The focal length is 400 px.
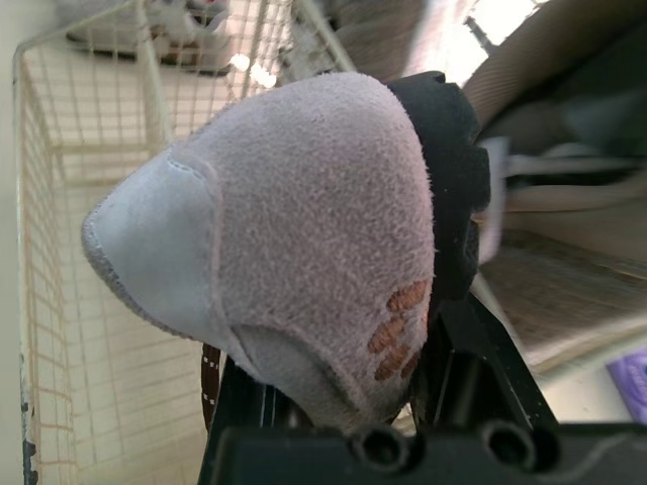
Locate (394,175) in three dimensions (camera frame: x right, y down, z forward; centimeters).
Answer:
(1.0, -0.9, 5.7)

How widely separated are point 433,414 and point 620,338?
81mm

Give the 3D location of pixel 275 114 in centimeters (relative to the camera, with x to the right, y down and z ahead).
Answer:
(-0.8, -1.9, 6.0)

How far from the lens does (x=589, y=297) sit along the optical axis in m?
0.106

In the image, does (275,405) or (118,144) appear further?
(118,144)

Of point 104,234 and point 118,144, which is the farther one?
point 118,144

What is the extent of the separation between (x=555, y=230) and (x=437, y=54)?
0.143 metres

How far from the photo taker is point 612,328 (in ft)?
0.367

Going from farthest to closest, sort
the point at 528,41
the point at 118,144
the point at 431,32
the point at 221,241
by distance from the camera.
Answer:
the point at 118,144 > the point at 431,32 > the point at 528,41 > the point at 221,241

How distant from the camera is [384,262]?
5.8 centimetres

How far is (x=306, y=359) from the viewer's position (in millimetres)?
58

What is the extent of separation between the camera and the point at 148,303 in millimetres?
65

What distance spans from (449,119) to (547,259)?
57 mm

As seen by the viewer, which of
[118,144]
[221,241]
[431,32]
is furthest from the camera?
[118,144]

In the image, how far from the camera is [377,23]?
0.591 feet

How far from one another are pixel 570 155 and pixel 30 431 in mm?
181

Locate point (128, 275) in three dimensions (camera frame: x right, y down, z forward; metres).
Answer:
(-0.032, 0.006, 0.064)

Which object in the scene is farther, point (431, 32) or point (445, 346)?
point (431, 32)

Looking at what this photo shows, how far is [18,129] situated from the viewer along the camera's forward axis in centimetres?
19.5

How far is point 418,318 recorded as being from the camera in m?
0.062

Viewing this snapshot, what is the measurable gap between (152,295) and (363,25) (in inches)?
6.53

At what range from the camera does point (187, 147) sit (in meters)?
0.062

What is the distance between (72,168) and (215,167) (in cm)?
31.6
